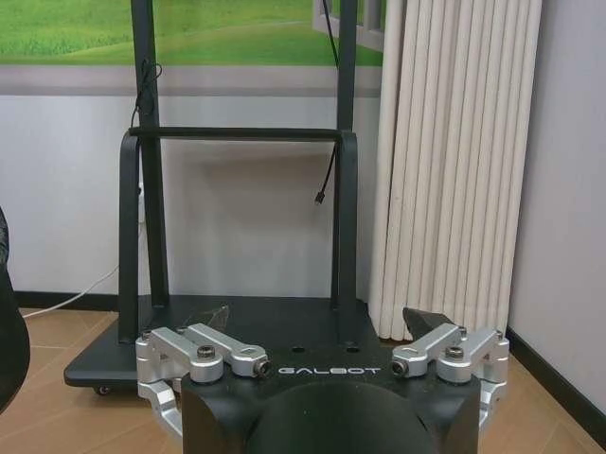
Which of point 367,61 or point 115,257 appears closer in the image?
point 367,61

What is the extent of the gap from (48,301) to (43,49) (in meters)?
0.794

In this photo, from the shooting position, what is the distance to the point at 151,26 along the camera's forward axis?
939mm

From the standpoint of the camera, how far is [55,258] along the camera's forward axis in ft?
4.012

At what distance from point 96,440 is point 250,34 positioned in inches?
41.47

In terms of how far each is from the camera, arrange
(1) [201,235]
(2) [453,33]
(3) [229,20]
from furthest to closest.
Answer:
(1) [201,235] → (3) [229,20] → (2) [453,33]

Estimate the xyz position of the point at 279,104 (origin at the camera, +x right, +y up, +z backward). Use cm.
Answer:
(-5.5, 36.8, -108.9)

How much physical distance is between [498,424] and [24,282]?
1443 millimetres

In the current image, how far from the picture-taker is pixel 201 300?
1.139 metres

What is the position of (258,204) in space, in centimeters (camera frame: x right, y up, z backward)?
(-12.6, 7.7, -115.4)

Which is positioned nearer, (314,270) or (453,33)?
(453,33)

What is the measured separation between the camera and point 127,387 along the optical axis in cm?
76.5

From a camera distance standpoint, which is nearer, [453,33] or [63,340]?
[453,33]

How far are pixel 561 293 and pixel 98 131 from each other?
1.328 metres

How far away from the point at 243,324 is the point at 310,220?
37.4 centimetres

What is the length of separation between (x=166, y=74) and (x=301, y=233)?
2.036 ft

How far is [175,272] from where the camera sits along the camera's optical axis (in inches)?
47.66

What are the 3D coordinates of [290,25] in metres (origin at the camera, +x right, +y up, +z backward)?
(-0.024, 0.579, -1.042)

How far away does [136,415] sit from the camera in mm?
775

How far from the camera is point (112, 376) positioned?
76.8cm

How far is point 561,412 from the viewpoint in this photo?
808 millimetres

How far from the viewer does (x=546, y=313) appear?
0.898m

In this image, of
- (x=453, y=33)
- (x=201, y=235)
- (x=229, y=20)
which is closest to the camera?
(x=453, y=33)
